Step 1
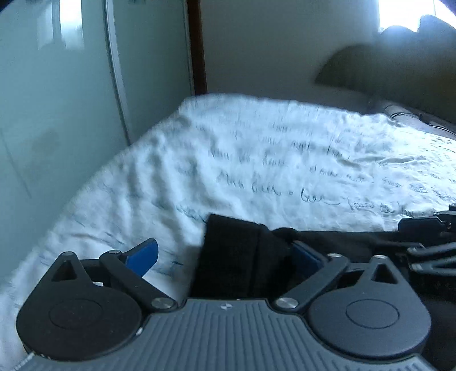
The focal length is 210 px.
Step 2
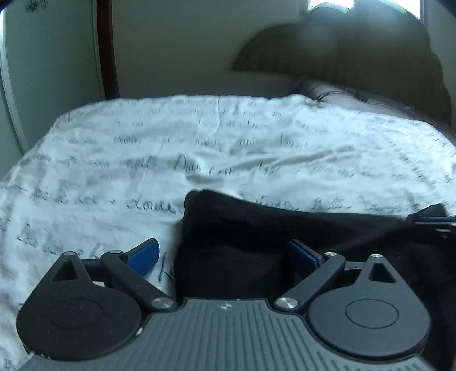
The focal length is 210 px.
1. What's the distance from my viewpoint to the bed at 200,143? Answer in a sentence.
The z-distance from the camera to the bed at 200,143 is 11.0 in.
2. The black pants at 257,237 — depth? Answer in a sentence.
Measured from the camera, the black pants at 257,237 is 5.3 in away.
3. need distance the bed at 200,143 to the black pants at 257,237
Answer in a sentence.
The segment joining the bed at 200,143 and the black pants at 257,237 has a length of 7.2 in.
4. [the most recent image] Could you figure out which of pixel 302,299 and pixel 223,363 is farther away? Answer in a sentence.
From the camera's viewpoint, the farther of pixel 302,299 and pixel 223,363 is pixel 302,299.
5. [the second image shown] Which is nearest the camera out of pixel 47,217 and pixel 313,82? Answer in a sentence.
Of pixel 47,217 and pixel 313,82, the camera is closer to pixel 47,217.
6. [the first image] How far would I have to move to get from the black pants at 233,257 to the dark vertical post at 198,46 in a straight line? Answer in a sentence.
A straight line from the black pants at 233,257 to the dark vertical post at 198,46 would be 54.2 in long.
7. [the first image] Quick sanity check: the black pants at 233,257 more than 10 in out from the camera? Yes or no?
no
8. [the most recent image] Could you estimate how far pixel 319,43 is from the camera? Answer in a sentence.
From where the picture was taken, pixel 319,43 is about 35.7 in away.
